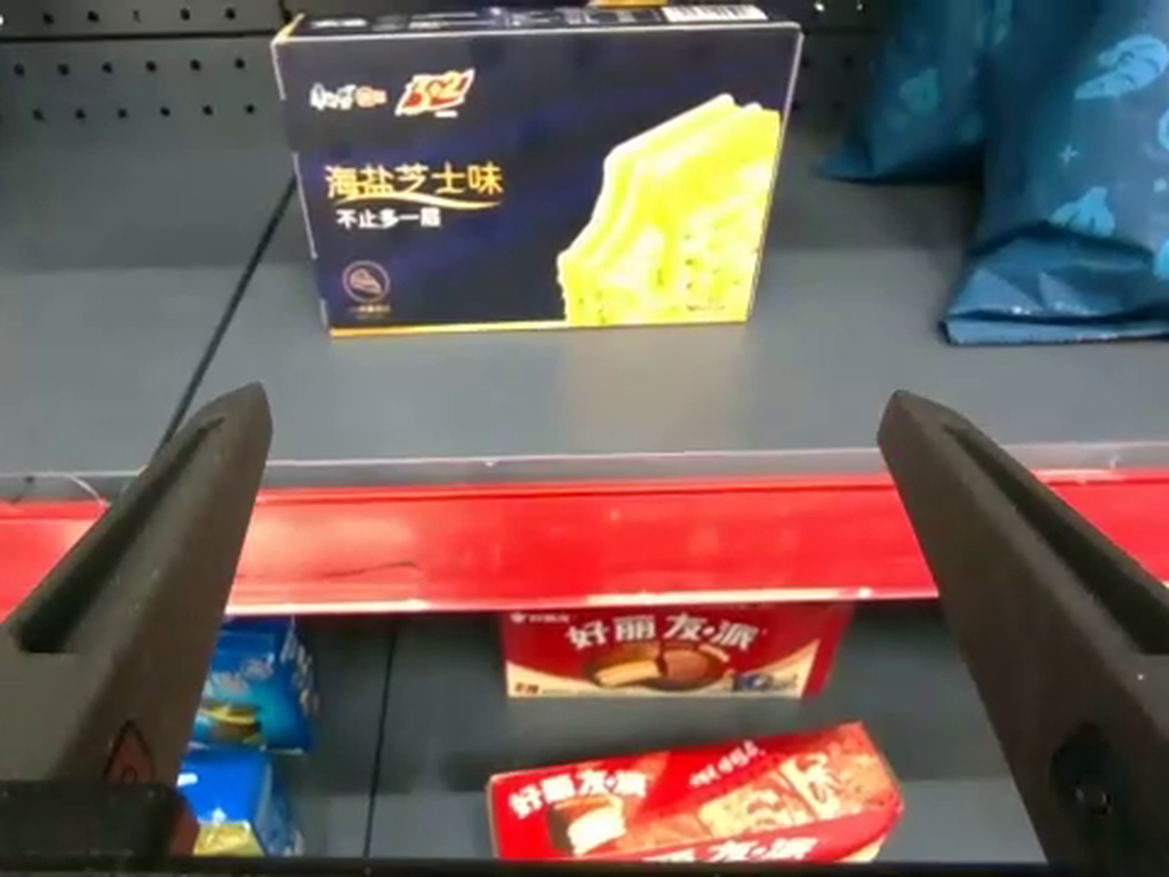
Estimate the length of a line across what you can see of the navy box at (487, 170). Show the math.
True span ≈ 17.8 cm
Opposite edges: (297, 177), (779, 161)
Span in pixels = sqrt((779 - 297)^2 + (177 - 161)^2) = 482 px
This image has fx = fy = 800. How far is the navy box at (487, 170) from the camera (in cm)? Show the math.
Depth = focal length * true span / span in pixels = 800 * 17.8 / 482 = 29.5 cm
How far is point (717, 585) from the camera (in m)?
0.265
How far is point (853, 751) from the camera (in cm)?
51.5
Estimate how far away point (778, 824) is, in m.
0.480
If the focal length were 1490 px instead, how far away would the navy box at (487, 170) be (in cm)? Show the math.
Depth = focal length * true span / span in pixels = 1490 * 17.8 / 482 = 55.0 cm
